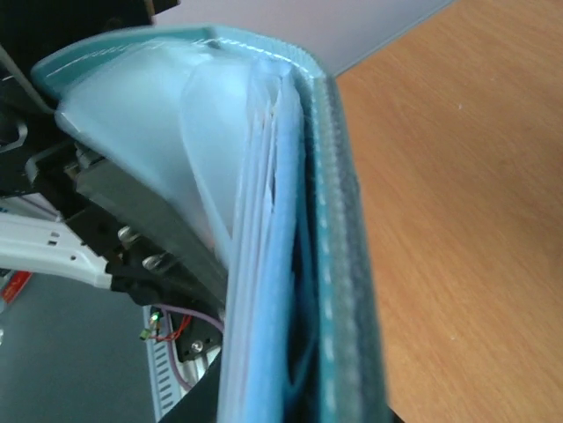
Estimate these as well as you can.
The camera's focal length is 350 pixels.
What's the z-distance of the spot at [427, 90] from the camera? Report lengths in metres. 0.526 metres
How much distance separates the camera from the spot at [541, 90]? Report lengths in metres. 0.448 metres
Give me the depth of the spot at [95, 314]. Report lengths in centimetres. 58.2 centimetres
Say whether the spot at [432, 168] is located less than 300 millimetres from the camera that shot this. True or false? false
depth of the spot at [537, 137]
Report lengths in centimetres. 42.2 centimetres
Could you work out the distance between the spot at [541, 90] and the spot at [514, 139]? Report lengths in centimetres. 8.4 centimetres
